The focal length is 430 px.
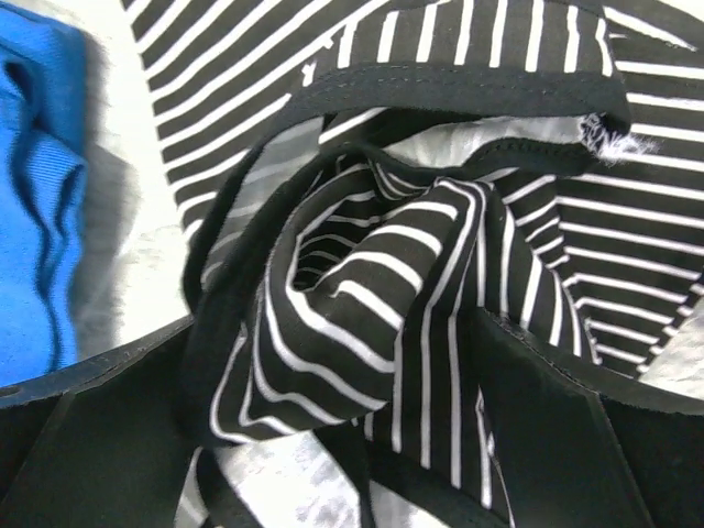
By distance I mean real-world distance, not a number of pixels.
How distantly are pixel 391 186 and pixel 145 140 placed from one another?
4.98 inches

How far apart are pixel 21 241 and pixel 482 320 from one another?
20.5 centimetres

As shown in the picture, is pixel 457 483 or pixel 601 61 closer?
pixel 601 61

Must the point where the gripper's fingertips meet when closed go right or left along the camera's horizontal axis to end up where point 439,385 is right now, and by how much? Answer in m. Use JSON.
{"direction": "right", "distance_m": 0.033}

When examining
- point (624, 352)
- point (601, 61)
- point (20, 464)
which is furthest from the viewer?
point (624, 352)

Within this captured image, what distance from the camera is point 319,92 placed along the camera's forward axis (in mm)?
110

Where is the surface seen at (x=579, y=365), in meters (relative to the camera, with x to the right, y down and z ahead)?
(0.046, 0.022, 0.090)

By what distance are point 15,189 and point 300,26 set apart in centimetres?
13.8

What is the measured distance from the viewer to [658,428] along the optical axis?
55 millimetres

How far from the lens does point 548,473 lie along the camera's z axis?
0.287 ft

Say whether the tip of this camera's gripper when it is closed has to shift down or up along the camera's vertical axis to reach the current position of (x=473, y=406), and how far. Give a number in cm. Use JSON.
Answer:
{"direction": "down", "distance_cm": 3.2}

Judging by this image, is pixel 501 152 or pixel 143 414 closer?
pixel 143 414

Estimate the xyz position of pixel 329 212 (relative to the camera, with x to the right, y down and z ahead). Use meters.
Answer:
(-0.010, -0.015, 0.134)

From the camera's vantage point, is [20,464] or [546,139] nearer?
[20,464]

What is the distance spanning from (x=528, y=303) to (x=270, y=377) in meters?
0.08

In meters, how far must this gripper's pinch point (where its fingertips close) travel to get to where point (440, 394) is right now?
0.04

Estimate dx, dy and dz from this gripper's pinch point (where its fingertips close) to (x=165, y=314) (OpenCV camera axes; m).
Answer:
(-0.097, 0.009, 0.077)

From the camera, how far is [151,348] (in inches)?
3.98

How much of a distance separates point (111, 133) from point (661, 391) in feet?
0.74

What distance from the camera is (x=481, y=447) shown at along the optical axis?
0.498 feet

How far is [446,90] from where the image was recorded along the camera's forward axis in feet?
0.36

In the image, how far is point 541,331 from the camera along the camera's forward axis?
0.14 meters

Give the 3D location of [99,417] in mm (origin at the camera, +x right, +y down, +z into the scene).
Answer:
(-49, 29, 80)

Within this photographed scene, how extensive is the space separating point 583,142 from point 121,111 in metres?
0.19

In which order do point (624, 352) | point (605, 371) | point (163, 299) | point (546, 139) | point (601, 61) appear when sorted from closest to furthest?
point (605, 371)
point (601, 61)
point (546, 139)
point (624, 352)
point (163, 299)

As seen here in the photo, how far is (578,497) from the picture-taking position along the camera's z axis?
7.6 cm

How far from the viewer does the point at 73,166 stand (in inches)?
7.15
